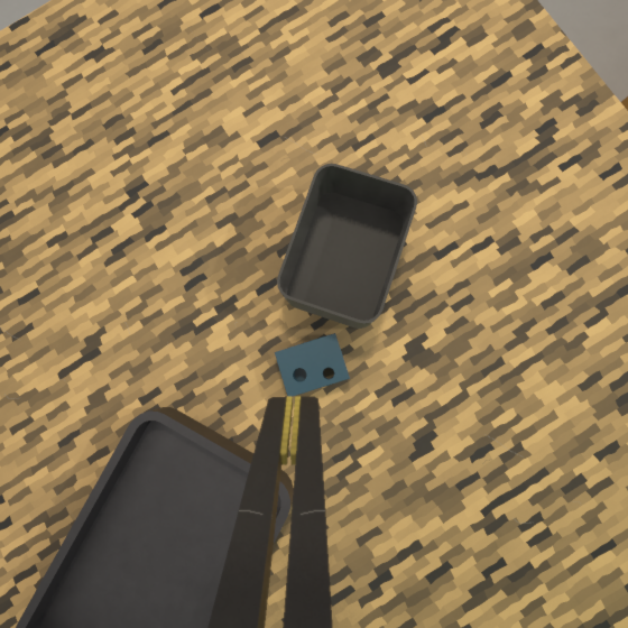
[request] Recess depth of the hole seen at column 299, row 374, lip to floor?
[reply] ~1.9 cm.
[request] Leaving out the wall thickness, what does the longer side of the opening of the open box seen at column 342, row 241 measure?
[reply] ~13.5 cm.
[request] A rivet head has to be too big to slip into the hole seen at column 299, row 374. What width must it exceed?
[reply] ~1.4 cm.
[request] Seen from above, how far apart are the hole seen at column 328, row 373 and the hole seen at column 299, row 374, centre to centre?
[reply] ~2.9 cm.
